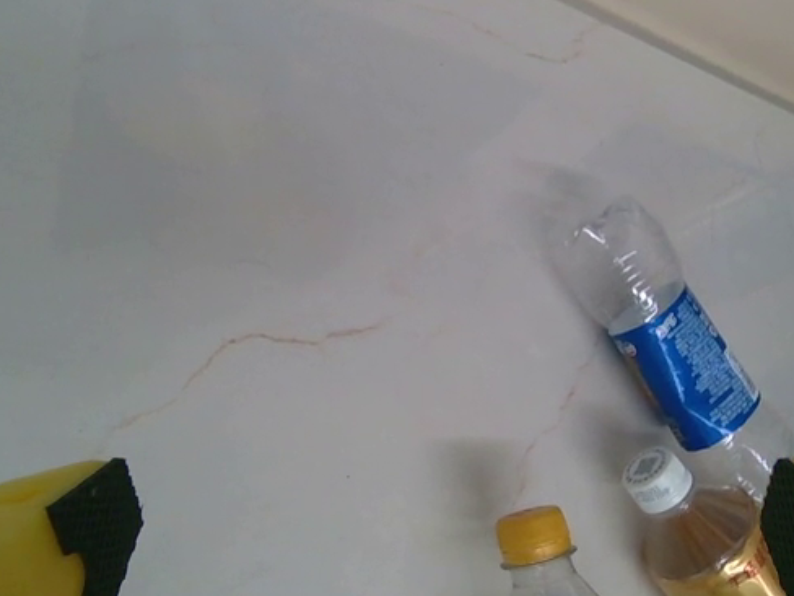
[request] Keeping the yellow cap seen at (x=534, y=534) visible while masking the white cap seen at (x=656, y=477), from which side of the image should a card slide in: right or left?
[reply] Right
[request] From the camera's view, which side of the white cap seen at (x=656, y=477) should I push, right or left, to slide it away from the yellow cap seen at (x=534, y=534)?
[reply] Left
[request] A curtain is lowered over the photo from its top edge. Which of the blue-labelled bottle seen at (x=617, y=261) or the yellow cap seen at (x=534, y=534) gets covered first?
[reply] The blue-labelled bottle
